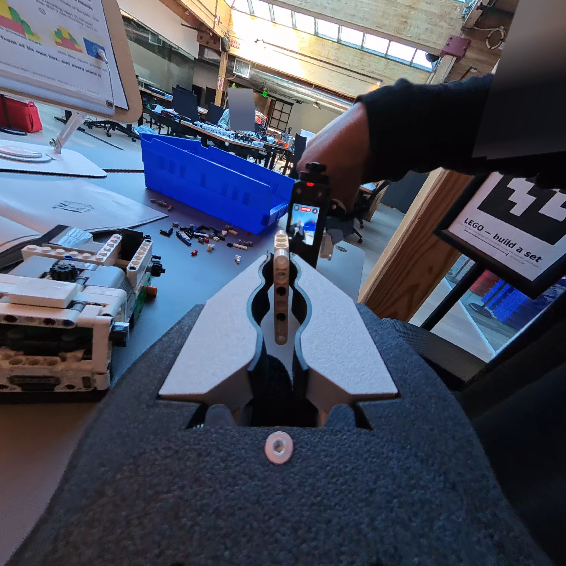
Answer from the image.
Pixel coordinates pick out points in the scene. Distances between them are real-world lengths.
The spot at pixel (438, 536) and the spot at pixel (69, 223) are 40 cm apart.
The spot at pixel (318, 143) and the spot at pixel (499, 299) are 353 cm apart.
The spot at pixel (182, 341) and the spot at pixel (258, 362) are 3 cm apart.
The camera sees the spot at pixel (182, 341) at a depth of 8 cm.
